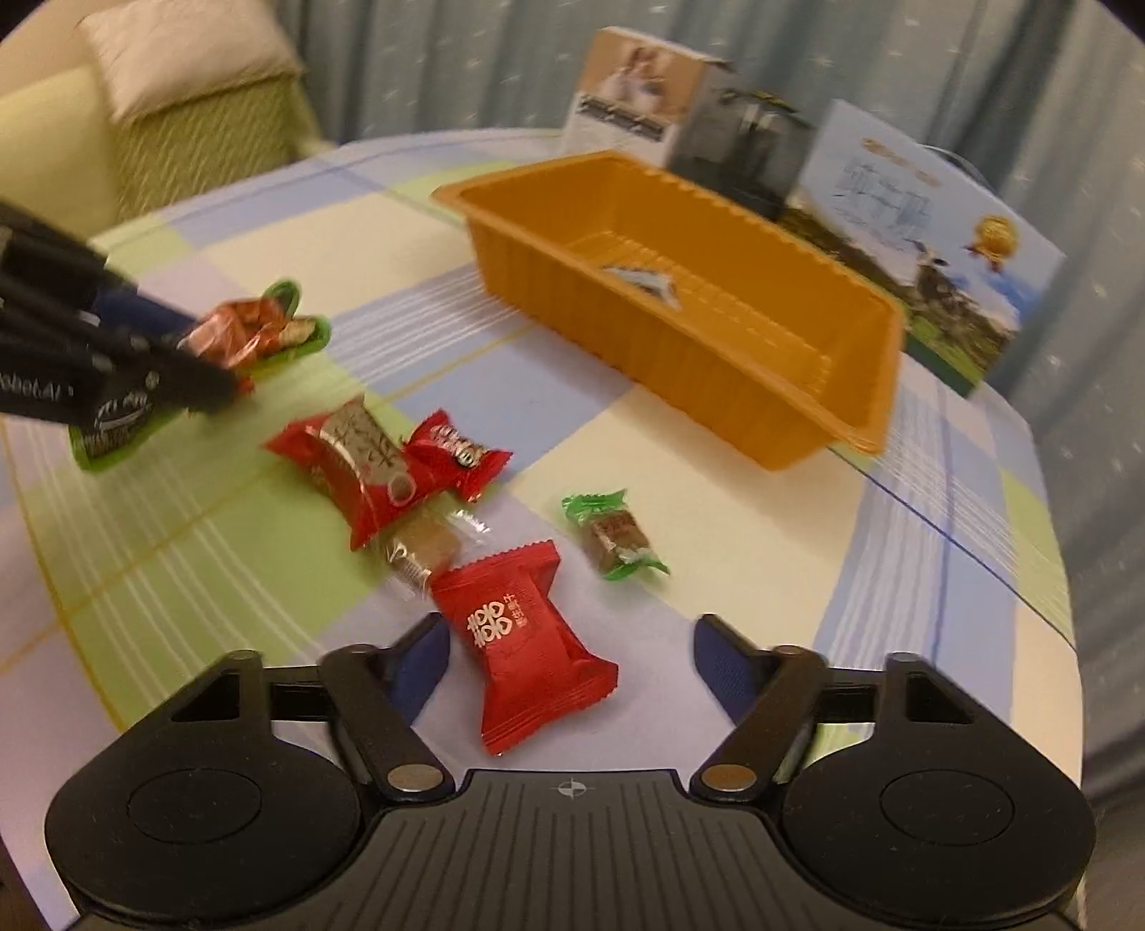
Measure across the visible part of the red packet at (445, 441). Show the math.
Physical size ≈ 3.6 cm
Opposite edges: (421, 422), (491, 479)
Size in the image = √((491 - 421)² + (479 - 422)²) = 90 px
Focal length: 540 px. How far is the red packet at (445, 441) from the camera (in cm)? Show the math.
Depth = focal length · physical size / size in the image = 540 · 3.6 / 90 = 21.6 cm
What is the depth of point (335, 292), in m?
0.278
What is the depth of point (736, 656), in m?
0.104
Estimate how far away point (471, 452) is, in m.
0.205
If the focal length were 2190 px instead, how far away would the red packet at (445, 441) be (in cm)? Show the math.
Depth = focal length · physical size / size in the image = 2190 · 3.6 / 90 = 87.6 cm
